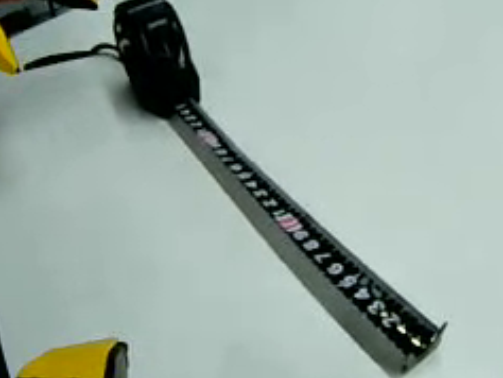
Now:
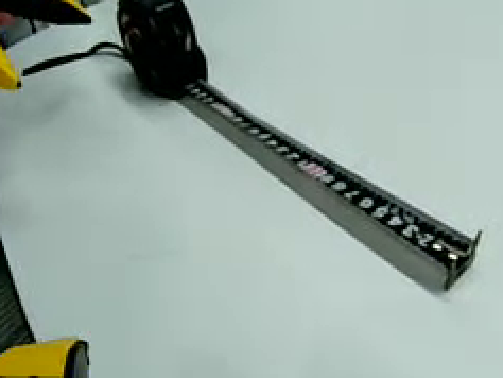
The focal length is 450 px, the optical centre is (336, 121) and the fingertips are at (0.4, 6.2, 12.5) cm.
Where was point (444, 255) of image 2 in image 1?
[406, 340]
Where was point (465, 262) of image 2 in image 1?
[426, 350]
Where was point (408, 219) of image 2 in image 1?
[376, 293]
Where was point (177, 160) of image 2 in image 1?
[159, 183]
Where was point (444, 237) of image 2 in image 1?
[409, 320]
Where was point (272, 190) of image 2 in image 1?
[246, 234]
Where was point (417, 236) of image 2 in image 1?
[381, 314]
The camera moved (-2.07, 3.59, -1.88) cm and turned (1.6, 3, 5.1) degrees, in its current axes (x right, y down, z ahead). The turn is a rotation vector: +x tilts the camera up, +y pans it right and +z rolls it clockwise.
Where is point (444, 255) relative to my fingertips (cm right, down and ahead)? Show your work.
Same point in image 1: (406, 340)
Lens distortion: too large to triangulate
Depth by eye ≈ 19.5 cm
Right of the camera ≈ 4.9 cm
Down from the camera ≈ 6.2 cm
From the fingertips = (right, down, depth) − fingertips = (4.9, 6.2, 19.5) − (0.4, 6.2, 12.5) = (4.5, 0.0, 7.0) cm
Would closing now pinch that exact spot? no
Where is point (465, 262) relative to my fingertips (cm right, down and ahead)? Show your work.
Same point in image 1: (426, 350)
Lens distortion: too large to triangulate
Depth by eye ≈ 19.3 cm
Right of the camera ≈ 5.9 cm
Down from the camera ≈ 6.5 cm
From the fingertips = (right, down, depth) − fingertips = (5.9, 6.5, 19.3) − (0.4, 6.2, 12.5) = (5.5, 0.3, 6.8) cm
Would closing now pinch that exact spot? no
